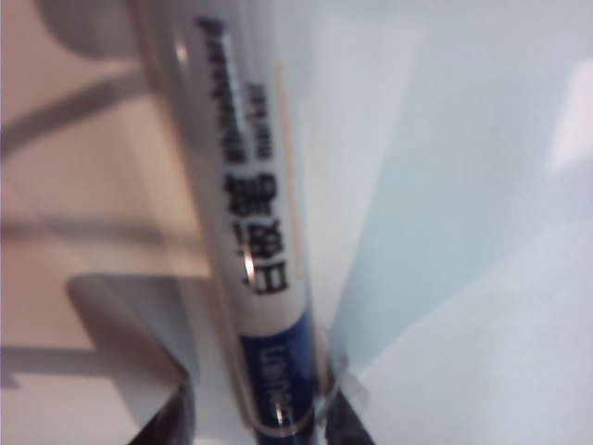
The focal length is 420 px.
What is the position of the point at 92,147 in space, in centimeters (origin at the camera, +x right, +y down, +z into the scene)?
(-3.4, -1.2, 6.9)

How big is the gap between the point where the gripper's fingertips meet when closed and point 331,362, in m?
0.017

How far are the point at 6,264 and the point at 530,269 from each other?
10.5 cm

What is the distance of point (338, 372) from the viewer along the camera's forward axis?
105mm

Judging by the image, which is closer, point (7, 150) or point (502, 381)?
point (7, 150)

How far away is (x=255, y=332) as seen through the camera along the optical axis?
75 millimetres

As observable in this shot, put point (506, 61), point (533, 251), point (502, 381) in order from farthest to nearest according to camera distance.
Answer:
point (502, 381) > point (533, 251) > point (506, 61)

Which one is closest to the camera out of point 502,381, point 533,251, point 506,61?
point 506,61

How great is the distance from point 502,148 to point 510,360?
59 millimetres

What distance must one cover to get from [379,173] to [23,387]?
0.108 metres

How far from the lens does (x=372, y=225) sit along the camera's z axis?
0.259ft

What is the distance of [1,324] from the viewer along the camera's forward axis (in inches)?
3.78

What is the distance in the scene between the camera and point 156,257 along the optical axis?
0.082 m

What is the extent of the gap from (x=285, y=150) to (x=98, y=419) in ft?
0.337

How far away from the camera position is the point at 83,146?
0.228ft

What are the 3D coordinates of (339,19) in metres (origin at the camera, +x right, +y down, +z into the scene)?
(0.005, -0.028, 0.058)

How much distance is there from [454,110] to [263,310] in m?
0.045

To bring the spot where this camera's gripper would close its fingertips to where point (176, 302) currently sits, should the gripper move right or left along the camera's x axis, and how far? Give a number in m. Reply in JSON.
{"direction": "left", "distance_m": 0.018}

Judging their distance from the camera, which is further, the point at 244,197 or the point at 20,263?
the point at 20,263

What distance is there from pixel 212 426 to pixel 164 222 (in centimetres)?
7.2

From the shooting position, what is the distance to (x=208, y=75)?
2.13 inches

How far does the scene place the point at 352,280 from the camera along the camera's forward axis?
0.288ft

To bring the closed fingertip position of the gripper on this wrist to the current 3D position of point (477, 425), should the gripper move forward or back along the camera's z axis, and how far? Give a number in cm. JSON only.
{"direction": "forward", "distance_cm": 2.5}

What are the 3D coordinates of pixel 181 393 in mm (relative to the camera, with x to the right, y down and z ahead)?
(-25, 36, 89)

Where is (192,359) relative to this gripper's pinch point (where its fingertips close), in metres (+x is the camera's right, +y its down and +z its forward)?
(-0.017, -0.004, 0.005)

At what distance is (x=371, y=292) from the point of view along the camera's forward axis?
0.090m

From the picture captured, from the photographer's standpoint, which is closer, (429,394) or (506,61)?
(506,61)
